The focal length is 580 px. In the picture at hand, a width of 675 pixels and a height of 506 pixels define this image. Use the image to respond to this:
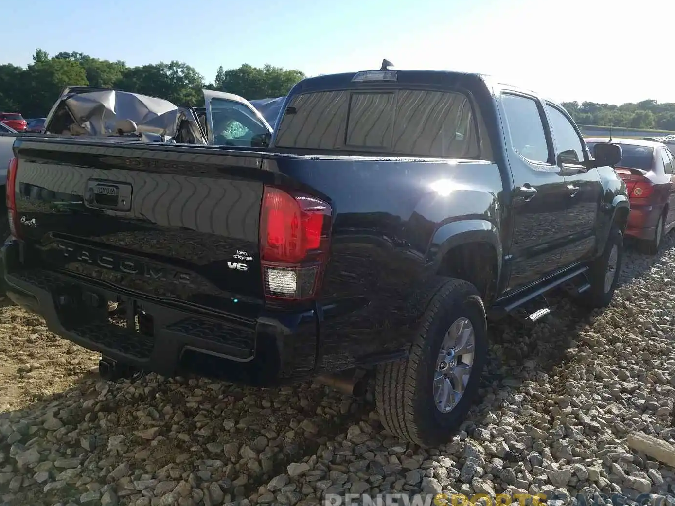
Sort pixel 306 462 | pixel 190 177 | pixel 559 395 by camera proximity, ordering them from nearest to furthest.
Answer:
pixel 190 177
pixel 306 462
pixel 559 395

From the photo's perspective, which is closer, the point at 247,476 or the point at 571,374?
the point at 247,476

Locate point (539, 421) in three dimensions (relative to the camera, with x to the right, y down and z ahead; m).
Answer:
(1.17, 0.98, 3.37)

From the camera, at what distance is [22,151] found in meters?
3.11

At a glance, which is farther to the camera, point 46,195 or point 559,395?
point 559,395

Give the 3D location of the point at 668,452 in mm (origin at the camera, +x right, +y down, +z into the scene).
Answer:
(1727, 1040, 3034)

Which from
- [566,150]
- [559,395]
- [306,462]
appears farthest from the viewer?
[566,150]

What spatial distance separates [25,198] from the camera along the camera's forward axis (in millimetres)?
3080

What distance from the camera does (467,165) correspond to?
3065 millimetres

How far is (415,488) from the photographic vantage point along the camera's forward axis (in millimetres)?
2689

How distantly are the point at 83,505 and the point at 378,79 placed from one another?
2.95 meters

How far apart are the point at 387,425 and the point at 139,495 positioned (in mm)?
1190

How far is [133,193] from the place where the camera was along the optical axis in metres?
2.53

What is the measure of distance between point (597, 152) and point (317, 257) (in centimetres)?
337

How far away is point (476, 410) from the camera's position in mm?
3484

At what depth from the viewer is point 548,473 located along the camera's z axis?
287cm

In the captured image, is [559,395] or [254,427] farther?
[559,395]

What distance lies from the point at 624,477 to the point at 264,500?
1.76 meters

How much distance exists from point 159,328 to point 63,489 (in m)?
0.93

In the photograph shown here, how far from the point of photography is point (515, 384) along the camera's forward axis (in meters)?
3.85

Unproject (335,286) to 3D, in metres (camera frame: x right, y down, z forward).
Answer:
(-0.01, 0.13, 2.27)

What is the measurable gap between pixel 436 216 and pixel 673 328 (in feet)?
11.9

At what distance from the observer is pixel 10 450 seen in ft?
9.33
